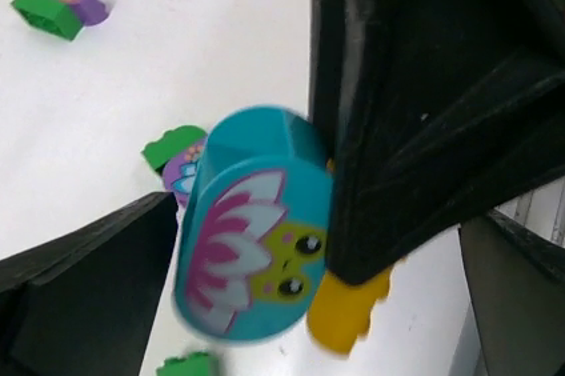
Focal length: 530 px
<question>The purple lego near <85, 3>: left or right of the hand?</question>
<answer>Left.</answer>
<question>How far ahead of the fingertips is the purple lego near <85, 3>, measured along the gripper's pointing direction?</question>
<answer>301 millimetres.</answer>
